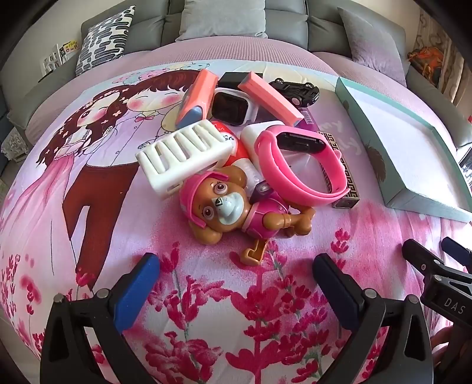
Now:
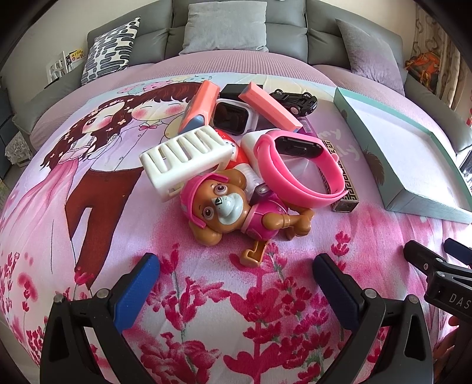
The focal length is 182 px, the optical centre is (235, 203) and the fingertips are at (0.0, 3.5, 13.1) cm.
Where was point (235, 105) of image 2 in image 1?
[234, 95]
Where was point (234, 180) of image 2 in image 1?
[234, 178]
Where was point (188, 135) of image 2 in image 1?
[185, 131]
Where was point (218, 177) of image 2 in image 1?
[218, 175]
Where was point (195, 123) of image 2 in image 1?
[193, 115]
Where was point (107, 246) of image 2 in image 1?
[107, 246]
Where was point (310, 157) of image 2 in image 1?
[312, 152]
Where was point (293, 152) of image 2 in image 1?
[295, 148]
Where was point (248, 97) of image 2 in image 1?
[248, 87]
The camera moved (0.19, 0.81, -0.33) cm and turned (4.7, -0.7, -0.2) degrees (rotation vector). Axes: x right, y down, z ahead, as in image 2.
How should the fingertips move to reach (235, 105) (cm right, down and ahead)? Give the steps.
Match in image 1: (234, 95)
Lens distortion: too large to triangulate
Depth by eye ≈ 16.2 cm
Right of the camera ≈ 0.0 cm
Down from the camera ≈ -9.7 cm
Offset = (right, down, depth) − fingertips = (0.0, -9.7, 16.2) − (0.0, 3.5, 13.1) = (0.0, -13.2, 3.1) cm
Between the fingers? no
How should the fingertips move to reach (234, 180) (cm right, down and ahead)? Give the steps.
Match in image 1: (234, 178)
Lens distortion: small
With the camera's turn undone = (234, 178) rotated by (-4.7, 0.7, 0.2) degrees = (236, 193)
Shift in y = 193 − 180 = 13 px
Pixels from centre = 193 − 203 = -10 px
Depth = (focal length × move down − pixels from centre × move ahead) ÷ shift = (182 × 0.81 − (-10) × (-0.33)) ÷ 13 = (147.42 − 3.3) ÷ 13 = 144.12 ÷ 13 = 11.1 cm
Right of the camera = (x − centre x) × depth ÷ focal length = (234 − 235) × 11.1 ÷ 182 = -0.1 cm
Down from the camera = (y − centre y) × depth ÷ focal length = (180 − 203) × 11.1 ÷ 182 = -1.4 cm
Offset = (right, down, depth) − fingertips = (-0.1, -1.4, 11.1) − (0.0, 3.5, 13.1) = (-0.1, -4.9, -2.0) cm
Between the fingers? no
